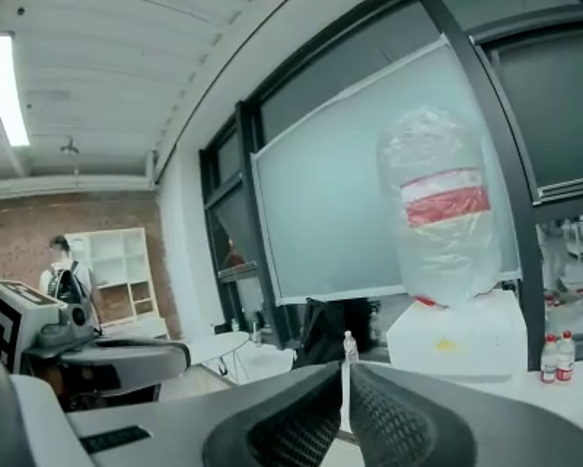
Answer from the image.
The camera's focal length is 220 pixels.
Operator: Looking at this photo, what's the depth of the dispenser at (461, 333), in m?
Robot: I'd say 0.35 metres.
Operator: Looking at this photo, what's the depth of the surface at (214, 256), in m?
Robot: I'd say 2.73 metres.
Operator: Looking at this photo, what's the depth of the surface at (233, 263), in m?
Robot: I'd say 2.45 metres.
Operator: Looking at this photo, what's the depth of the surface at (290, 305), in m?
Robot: I'd say 1.93 metres.
